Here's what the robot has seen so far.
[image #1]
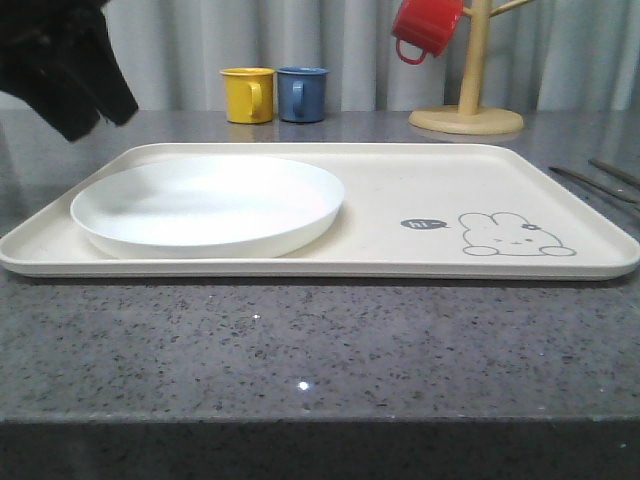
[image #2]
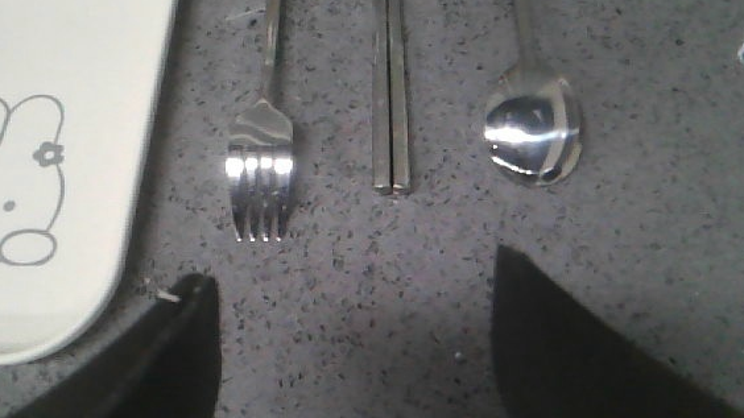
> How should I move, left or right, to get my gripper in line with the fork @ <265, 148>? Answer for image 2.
left
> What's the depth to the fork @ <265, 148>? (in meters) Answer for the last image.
0.246
